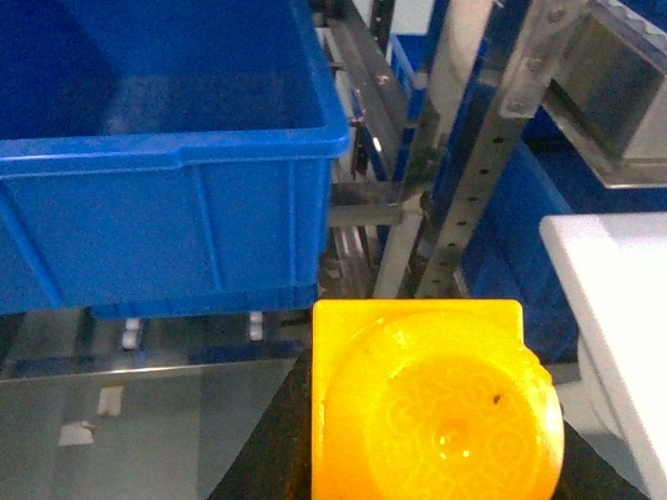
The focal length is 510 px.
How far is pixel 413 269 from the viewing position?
70.5 centimetres

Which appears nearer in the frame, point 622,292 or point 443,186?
point 622,292

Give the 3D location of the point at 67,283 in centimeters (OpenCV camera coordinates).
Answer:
(-20.4, 2.6, 39.2)

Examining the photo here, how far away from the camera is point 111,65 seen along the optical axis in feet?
2.398

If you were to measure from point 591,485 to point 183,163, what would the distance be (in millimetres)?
300

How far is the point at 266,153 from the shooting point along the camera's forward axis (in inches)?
13.04

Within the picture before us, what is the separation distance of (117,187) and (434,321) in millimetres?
312

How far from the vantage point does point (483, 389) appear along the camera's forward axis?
0.063m

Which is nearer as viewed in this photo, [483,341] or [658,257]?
[483,341]

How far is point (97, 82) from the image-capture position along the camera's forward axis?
2.374ft

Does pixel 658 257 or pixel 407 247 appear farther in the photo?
pixel 407 247

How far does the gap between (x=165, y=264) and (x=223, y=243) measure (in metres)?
0.050

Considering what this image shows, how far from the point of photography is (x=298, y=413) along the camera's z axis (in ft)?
0.231

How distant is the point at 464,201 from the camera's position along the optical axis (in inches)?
22.31

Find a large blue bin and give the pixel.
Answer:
[141, 134]

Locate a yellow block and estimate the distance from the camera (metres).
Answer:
[433, 427], 0.063 metres

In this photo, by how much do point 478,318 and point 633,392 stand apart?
0.399 meters

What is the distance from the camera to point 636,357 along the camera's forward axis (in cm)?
40.8

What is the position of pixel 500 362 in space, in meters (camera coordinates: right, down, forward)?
(0.022, 0.014, 0.064)
